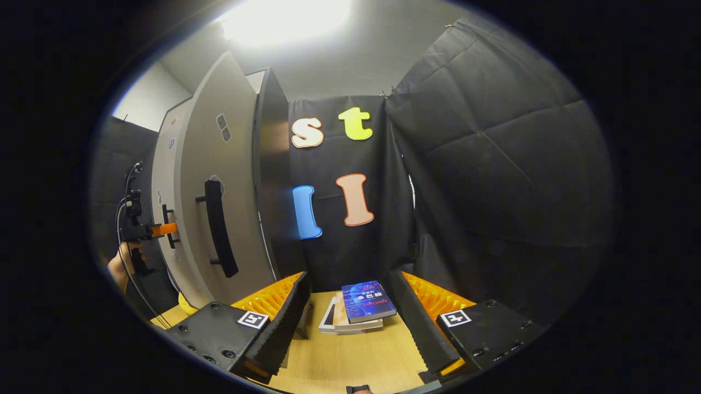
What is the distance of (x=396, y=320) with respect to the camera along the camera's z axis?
1.595 ft

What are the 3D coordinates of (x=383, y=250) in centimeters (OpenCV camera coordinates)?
(18.1, 32.2, 95.3)

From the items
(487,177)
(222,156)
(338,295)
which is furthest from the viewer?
(338,295)

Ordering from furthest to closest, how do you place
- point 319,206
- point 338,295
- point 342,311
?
point 319,206
point 338,295
point 342,311

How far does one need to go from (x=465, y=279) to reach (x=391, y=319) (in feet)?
1.250

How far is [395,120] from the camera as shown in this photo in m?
0.924

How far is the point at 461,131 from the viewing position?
460 mm

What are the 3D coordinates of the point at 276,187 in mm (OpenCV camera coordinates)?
(-220, -44, 481)

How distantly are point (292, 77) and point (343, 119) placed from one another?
58.9cm

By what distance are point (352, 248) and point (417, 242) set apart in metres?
0.378

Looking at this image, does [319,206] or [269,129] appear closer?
[269,129]

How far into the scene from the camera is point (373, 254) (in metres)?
0.942

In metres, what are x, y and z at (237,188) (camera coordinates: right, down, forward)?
(-0.218, -0.028, 0.285)

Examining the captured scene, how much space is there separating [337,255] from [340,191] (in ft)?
1.282

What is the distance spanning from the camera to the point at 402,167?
96.8 cm

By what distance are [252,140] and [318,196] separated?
1.881 feet

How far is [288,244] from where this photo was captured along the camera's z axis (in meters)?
0.503

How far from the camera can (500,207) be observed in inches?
14.94

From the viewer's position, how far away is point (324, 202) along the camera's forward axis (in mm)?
914

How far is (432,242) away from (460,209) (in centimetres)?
35.4

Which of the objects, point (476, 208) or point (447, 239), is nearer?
point (476, 208)

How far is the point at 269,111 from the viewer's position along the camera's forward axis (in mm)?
423
